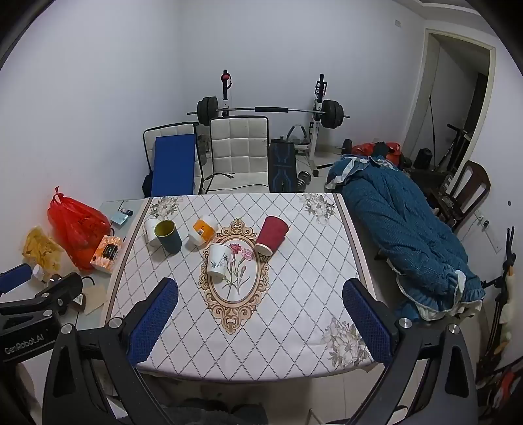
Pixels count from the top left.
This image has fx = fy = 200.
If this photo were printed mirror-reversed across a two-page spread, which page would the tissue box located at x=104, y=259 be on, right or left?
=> right
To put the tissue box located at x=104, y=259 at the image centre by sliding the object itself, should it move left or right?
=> right
